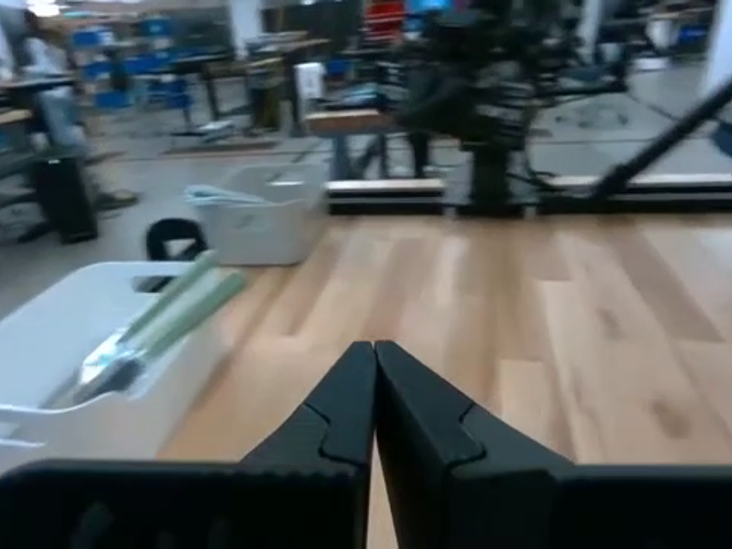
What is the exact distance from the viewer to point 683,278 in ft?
1.690

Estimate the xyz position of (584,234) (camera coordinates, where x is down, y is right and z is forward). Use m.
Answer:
(-0.050, 0.271, 0.633)

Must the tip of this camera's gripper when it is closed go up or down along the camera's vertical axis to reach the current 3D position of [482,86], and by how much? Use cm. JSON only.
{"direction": "up", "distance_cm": 21.0}

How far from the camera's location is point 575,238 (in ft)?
2.035

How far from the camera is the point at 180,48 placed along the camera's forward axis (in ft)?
16.641

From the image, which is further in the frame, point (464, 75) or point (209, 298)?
point (464, 75)

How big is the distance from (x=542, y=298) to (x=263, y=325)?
0.276m

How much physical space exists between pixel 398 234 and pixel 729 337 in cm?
37.8

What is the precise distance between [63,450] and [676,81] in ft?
16.577

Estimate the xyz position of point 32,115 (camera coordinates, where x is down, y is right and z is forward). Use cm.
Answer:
(-124.5, -260.1, 366.3)

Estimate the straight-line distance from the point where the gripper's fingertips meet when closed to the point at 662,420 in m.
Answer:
0.313

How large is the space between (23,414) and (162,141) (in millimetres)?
5837

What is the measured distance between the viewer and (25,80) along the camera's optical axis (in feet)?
11.901

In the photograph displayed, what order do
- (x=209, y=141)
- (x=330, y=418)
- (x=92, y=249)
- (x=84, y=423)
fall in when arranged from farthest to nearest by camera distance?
(x=209, y=141)
(x=92, y=249)
(x=84, y=423)
(x=330, y=418)

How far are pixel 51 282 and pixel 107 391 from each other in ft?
9.486

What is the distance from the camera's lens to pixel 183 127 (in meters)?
5.529

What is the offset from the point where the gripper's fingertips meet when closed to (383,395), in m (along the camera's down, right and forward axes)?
(0.001, 0.000, -0.024)

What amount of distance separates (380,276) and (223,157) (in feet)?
16.073

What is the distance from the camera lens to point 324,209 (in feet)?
2.308

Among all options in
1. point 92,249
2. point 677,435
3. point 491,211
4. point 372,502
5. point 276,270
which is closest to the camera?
point 372,502

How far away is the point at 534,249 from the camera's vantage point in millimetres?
601

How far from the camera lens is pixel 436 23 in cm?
51.1

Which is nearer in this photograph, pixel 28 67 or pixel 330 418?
pixel 330 418

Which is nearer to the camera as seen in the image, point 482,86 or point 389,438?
point 389,438

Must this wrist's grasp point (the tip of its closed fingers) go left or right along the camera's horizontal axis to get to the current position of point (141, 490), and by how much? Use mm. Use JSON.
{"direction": "left", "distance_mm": 18}

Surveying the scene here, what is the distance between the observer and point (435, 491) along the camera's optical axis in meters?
0.065

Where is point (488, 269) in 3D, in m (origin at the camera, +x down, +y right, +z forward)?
(-0.006, 0.136, 0.563)
